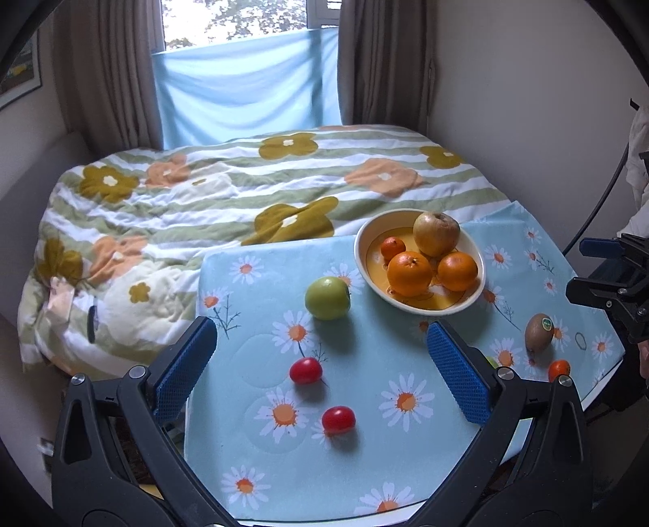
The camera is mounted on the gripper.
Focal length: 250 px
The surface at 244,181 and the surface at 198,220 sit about 0.235 meters from each other.
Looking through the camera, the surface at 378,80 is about 1.196 meters away.
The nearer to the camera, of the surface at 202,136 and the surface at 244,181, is the surface at 244,181.
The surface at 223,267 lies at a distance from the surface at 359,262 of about 0.206 meters.
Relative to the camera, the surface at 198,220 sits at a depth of 0.741 meters.
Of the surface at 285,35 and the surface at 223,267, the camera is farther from the surface at 285,35.
